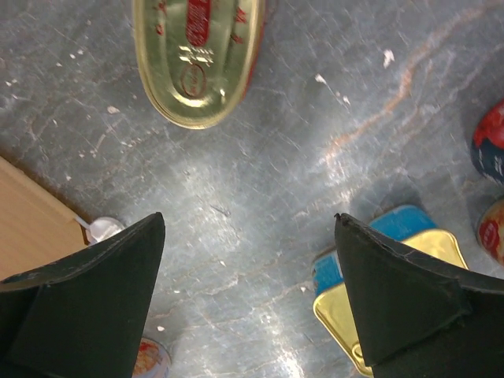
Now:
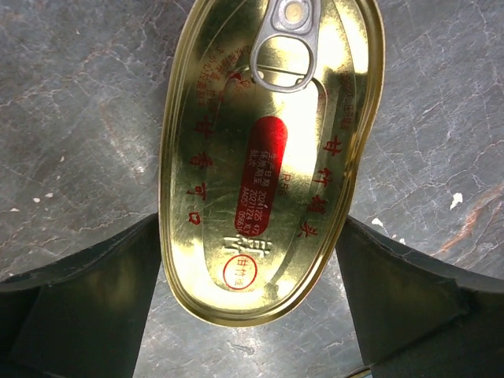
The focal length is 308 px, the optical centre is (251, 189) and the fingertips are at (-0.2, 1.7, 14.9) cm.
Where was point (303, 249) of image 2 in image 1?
[235, 57]
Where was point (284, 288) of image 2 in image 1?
[226, 95]
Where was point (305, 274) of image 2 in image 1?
[240, 80]
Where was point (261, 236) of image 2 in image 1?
[204, 46]
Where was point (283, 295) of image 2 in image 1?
[225, 101]
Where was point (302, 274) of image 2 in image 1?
[237, 80]
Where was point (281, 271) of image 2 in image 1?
[222, 79]
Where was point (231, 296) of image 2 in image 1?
[189, 103]
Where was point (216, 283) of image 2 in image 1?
[178, 90]
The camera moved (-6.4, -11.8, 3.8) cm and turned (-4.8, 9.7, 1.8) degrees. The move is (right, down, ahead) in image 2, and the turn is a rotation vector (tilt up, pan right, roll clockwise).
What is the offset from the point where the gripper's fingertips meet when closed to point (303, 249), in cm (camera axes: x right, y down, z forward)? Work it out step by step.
Same point in image 1: (235, 57)
Lens distortion: small
Without the rotation = (235, 57) rotated by (4.8, -9.7, -1.8) degrees = (175, 23)
Parallax in y = 23 - 249 = -226 px
Pixels from centre = 23 - 189 = -166 px
Depth = (focal length · move down - pixels from centre · move ahead) / parallax = (308 · (-11.8) - (-166) · 3.8) / (-226) = (-3634.4 - (-630.8)) / (-226) = -3003.6 / (-226) = 13.3 cm
Right of the camera = (x - centre x) · depth / focal length = (303 - 251) · 13.3 / 308 = 2.2 cm
Down from the camera = (y - centre y) · depth / focal length = (249 - 189) · 13.3 / 308 = 2.6 cm
Offset = (right, down, depth) - fingertips = (2.2, 2.6, 13.3) - (-0.2, 1.7, 14.9) = (2.4, 0.9, -1.6) cm
Between the fingers? maybe
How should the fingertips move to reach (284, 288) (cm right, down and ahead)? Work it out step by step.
Same point in image 1: (226, 95)
Lens distortion: small
Without the rotation = (226, 95) rotated by (4.8, -9.7, -1.8) degrees = (167, 64)
Parallax in y = 64 - 288 = -224 px
Pixels from centre = 64 - 189 = -125 px
Depth = (focal length · move down - pixels from centre · move ahead) / parallax = (308 · (-11.8) - (-125) · 3.8) / (-224) = (-3634.4 - (-475)) / (-224) = -3159.4 / (-224) = 14.1 cm
Right of the camera = (x - centre x) · depth / focal length = (284 - 251) · 14.1 / 308 = 1.5 cm
Down from the camera = (y - centre y) · depth / focal length = (288 - 189) · 14.1 / 308 = 4.5 cm
Offset = (right, down, depth) - fingertips = (1.5, 4.5, 14.1) - (-0.2, 1.7, 14.9) = (1.7, 2.8, -0.8) cm
Between the fingers? maybe
